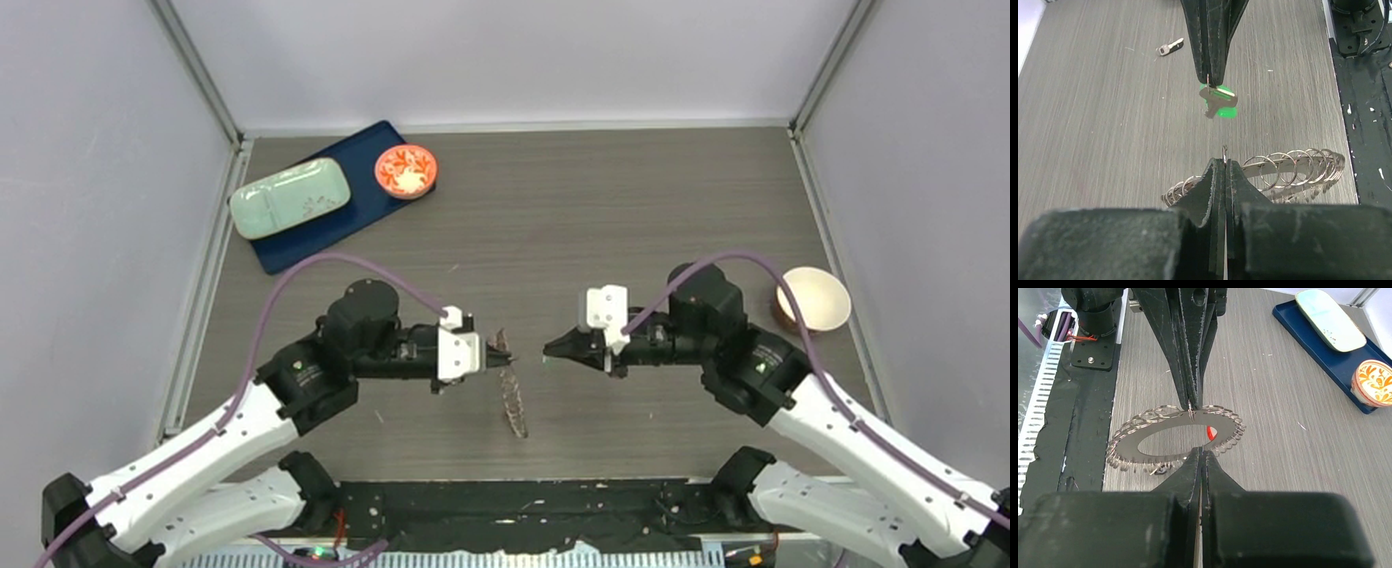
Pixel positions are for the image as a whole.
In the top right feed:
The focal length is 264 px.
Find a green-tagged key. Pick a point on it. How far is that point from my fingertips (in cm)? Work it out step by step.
Where the fingertips would meet: at (1224, 164), depth ≈ 14.9 cm
Green-tagged key: at (1219, 101), depth ≈ 15.9 cm
Ahead = object depth − fingertip depth = 15.9 − 14.9 = 1.0 cm
Right of the fingertips ≈ -0.3 cm
Down from the fingertips ≈ -3.7 cm
Distance = √(ahead² + right² + down²) = √(1.0² + (-0.3)² + (-3.7)²) = 3.8 cm
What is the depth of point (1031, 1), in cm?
71.7
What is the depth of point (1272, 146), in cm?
37.5
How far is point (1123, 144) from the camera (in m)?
0.46
